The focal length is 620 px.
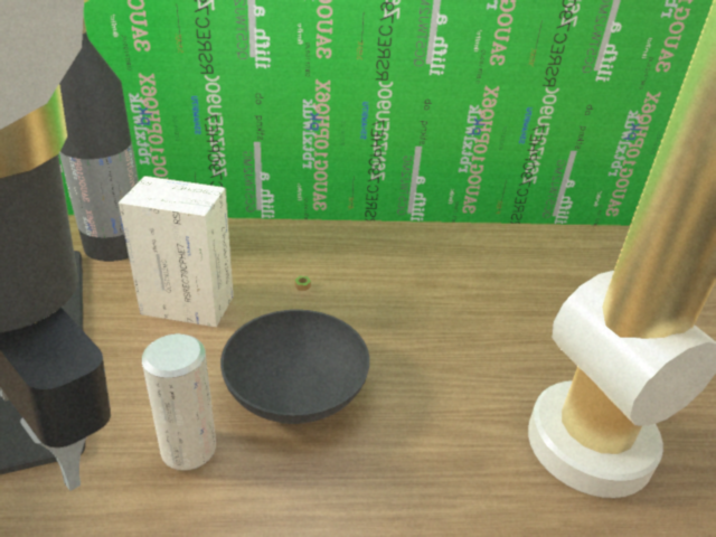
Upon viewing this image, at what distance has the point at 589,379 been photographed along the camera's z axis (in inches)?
22.58

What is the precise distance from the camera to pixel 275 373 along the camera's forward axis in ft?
2.30

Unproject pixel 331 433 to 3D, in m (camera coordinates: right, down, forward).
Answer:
(-0.027, 0.170, 0.643)

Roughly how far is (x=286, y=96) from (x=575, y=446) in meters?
0.67

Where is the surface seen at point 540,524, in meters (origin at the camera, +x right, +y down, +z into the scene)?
(0.168, 0.235, 0.574)

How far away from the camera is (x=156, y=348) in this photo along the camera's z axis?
0.54 m

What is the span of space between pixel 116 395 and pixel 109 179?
0.28m

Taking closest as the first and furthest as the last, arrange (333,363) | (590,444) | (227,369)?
(590,444), (227,369), (333,363)

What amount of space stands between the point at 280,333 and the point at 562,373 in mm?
334

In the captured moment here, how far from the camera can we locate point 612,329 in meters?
0.53

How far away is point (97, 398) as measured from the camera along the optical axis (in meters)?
0.27

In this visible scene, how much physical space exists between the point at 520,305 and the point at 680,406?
0.962 feet

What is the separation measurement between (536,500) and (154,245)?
0.48 meters

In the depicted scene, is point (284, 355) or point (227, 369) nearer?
point (227, 369)

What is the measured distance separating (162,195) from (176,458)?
0.29 meters

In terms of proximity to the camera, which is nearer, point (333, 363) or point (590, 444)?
point (590, 444)

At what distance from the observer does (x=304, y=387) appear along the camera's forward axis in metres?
0.69

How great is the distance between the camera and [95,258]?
33.74 inches

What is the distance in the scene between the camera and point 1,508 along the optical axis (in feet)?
1.82

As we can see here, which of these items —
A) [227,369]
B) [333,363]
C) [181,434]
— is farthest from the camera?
[333,363]

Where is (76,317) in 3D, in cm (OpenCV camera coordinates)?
(-33.6, 5.8, 74.5)

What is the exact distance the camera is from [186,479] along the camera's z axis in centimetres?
59.0
